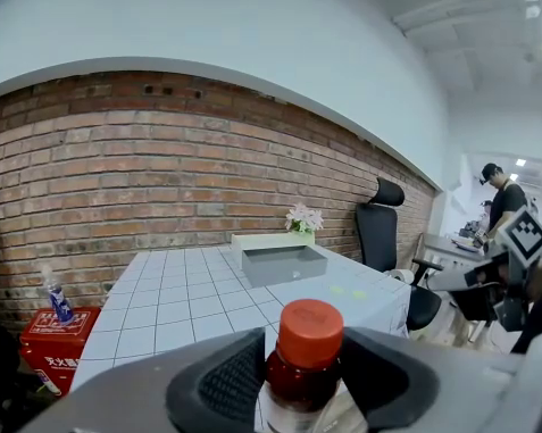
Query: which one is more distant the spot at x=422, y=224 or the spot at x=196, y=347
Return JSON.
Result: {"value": "spot at x=422, y=224"}
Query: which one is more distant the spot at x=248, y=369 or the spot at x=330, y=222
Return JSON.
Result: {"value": "spot at x=330, y=222"}
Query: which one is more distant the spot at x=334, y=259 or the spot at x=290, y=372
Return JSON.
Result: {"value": "spot at x=334, y=259"}
